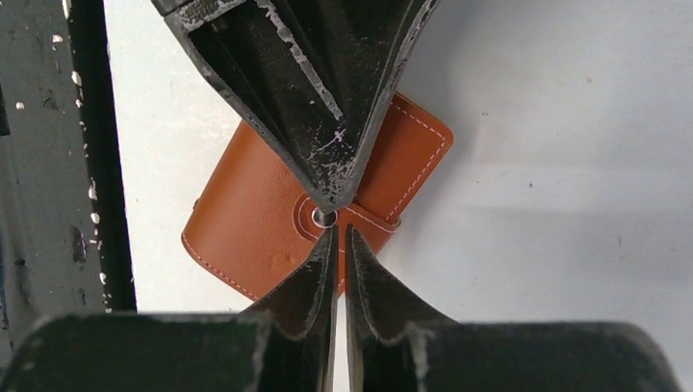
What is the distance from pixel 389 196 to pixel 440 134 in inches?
1.16

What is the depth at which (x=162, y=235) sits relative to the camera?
20.4 cm

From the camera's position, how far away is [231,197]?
0.16 meters

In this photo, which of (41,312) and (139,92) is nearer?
(139,92)

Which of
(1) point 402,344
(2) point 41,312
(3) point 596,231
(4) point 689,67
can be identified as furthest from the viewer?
(2) point 41,312

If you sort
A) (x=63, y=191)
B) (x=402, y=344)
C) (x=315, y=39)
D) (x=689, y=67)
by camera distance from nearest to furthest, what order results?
(x=402, y=344) < (x=315, y=39) < (x=689, y=67) < (x=63, y=191)

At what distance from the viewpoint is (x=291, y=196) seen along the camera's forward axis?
15.9cm

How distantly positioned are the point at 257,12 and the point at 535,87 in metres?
0.11

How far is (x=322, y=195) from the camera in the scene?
0.14m

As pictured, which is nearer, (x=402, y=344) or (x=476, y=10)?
(x=402, y=344)

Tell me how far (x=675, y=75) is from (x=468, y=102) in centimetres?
7.7

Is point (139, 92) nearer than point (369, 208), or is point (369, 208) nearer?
point (369, 208)

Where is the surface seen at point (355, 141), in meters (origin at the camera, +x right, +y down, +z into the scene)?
(0.003, -0.017, 0.131)

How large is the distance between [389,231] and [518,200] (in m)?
0.06

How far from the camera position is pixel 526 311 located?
19.3 centimetres

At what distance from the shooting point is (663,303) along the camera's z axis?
0.18 metres

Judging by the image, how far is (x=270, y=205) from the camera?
0.16 meters

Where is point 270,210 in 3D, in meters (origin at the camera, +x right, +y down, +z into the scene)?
(-0.029, 0.006, 0.162)

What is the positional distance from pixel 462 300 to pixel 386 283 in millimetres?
115

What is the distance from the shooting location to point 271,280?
0.566 ft

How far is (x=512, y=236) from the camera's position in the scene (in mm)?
183

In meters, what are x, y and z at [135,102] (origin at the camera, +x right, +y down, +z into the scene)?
(-0.095, -0.042, 0.185)

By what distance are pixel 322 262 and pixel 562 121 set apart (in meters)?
0.12
